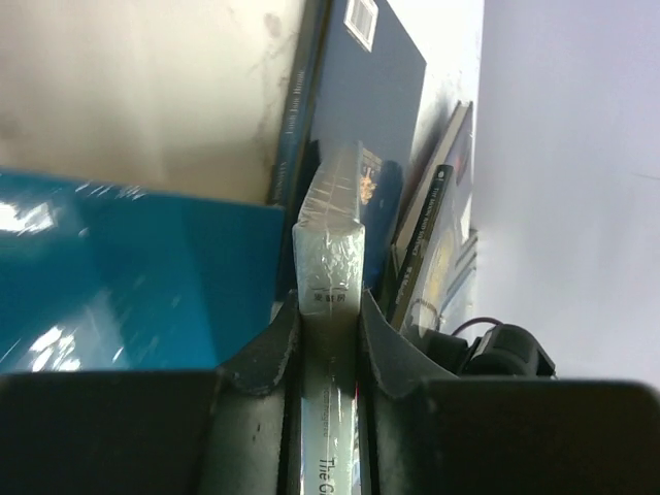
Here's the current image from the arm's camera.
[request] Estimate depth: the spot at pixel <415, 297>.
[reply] 32.5 cm
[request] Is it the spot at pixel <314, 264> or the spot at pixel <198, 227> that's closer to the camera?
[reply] The spot at pixel <314, 264>
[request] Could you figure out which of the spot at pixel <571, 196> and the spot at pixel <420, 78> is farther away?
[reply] The spot at pixel <571, 196>
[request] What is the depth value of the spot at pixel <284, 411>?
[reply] 8.9 cm
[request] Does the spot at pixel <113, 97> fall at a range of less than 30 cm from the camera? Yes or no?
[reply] Yes
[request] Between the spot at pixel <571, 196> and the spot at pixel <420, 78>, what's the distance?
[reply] 37.4 cm
